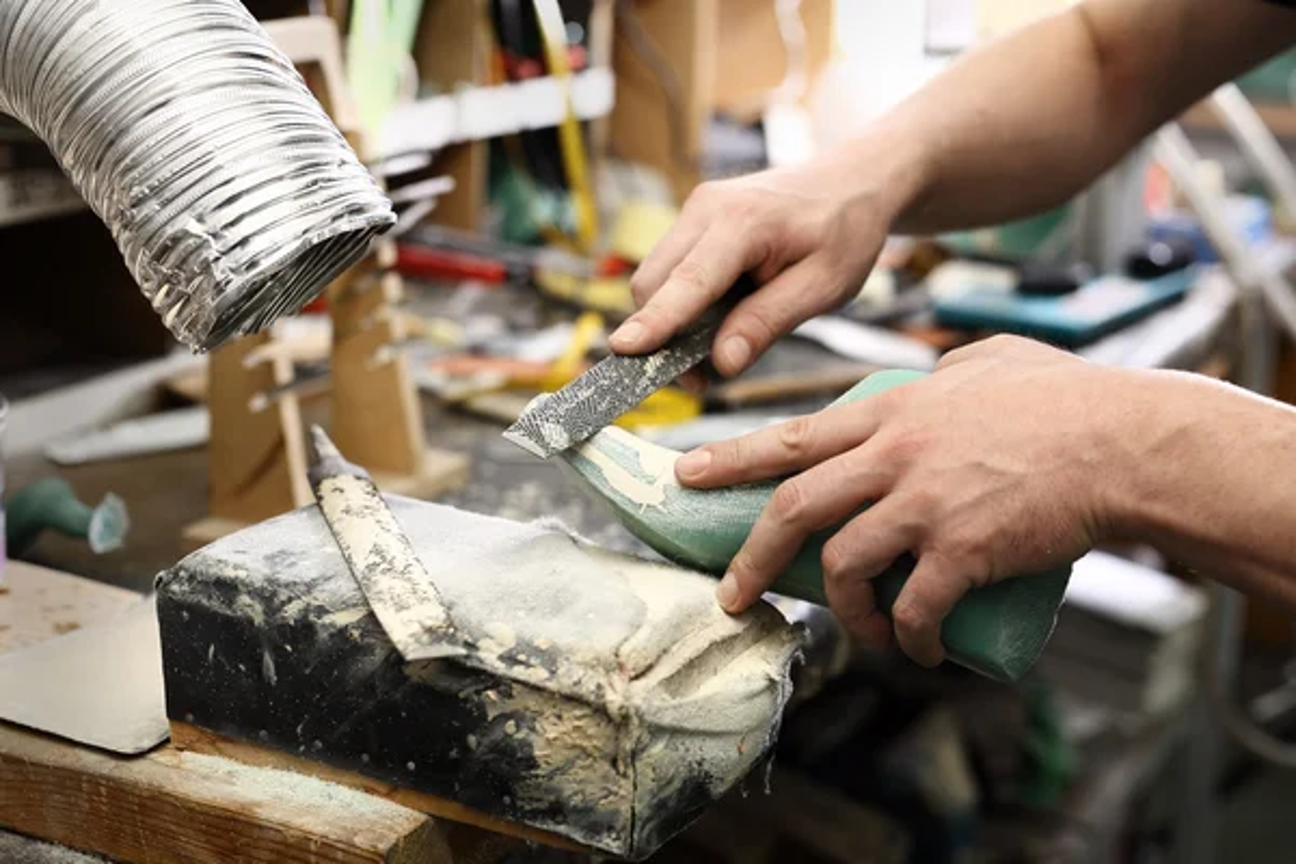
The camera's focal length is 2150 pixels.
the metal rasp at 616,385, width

1.1 inches

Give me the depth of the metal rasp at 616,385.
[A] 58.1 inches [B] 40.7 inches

[B]

